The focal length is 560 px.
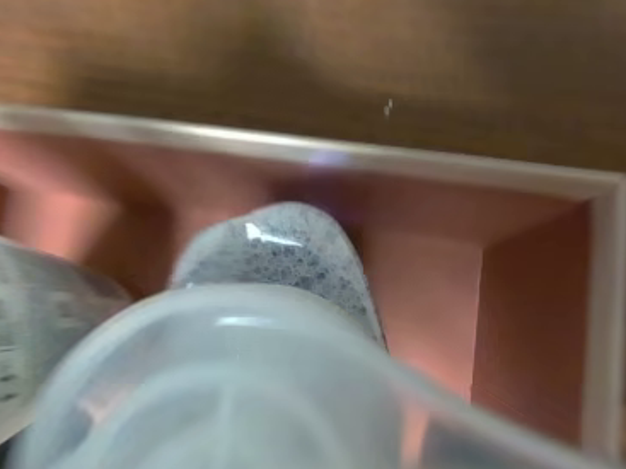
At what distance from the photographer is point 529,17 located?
232 mm

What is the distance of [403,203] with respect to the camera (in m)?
0.16

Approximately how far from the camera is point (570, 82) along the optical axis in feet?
0.74

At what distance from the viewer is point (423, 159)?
5.03 inches

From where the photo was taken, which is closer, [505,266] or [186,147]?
[186,147]

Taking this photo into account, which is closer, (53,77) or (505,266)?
(505,266)

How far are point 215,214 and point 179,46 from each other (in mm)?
73

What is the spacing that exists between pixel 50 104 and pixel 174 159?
0.12 metres

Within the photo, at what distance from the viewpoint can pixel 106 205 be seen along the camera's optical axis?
0.696ft

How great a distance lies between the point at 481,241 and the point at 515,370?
0.169 feet

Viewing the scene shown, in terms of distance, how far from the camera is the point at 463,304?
209 mm

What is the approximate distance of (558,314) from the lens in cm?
14.0

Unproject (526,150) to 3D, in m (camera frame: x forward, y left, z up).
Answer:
(0.222, -0.080, 0.032)

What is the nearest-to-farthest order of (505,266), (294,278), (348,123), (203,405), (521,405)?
1. (203,405)
2. (294,278)
3. (521,405)
4. (505,266)
5. (348,123)

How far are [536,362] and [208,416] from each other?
0.11 meters

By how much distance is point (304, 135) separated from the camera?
22.1cm

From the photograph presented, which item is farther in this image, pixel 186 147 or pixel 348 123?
pixel 348 123

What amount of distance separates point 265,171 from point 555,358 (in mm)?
84

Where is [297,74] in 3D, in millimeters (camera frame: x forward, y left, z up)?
(225, 7, 64)

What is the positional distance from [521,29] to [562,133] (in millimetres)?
45

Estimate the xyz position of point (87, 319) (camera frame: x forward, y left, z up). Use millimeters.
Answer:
(139, 59, -22)

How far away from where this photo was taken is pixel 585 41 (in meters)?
0.23

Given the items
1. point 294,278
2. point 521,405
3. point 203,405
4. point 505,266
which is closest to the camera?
point 203,405
